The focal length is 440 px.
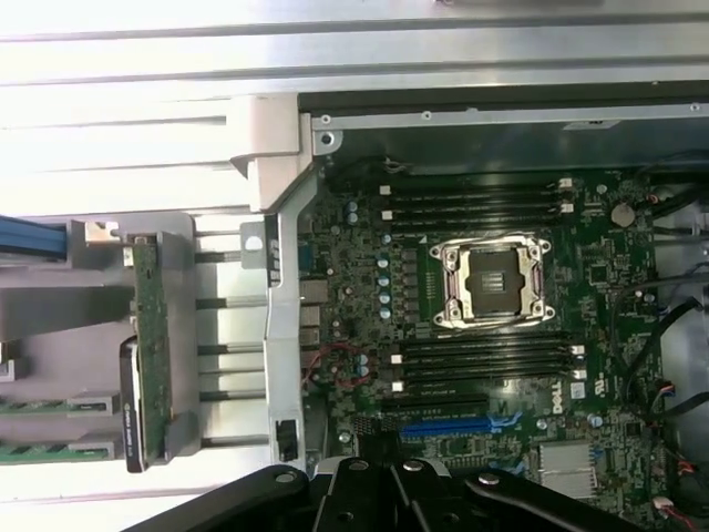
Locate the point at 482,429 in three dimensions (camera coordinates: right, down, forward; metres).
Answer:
(0.105, 0.129, 0.354)

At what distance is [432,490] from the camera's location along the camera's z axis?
9.5 centimetres

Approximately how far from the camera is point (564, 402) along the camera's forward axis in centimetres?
36.5

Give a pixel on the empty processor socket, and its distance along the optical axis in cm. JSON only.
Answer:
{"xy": [492, 284], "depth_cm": 36.3}

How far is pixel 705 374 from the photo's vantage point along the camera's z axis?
372 mm

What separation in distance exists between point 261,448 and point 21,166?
32.3 centimetres

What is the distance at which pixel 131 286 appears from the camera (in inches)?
14.36

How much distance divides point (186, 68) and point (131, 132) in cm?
7.5

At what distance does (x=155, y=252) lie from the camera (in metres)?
0.33

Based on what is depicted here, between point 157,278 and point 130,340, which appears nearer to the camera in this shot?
point 130,340

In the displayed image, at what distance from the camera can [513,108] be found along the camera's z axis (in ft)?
0.71

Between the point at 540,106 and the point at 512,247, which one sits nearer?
the point at 540,106

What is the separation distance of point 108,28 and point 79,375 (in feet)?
0.99

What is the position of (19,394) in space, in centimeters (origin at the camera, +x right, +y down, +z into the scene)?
(-27.9, 10.3, 36.0)

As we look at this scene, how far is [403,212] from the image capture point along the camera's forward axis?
360 millimetres

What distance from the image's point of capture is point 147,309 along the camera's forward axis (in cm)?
30.8

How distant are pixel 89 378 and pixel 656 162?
0.50 metres

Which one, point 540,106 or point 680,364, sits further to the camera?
point 680,364
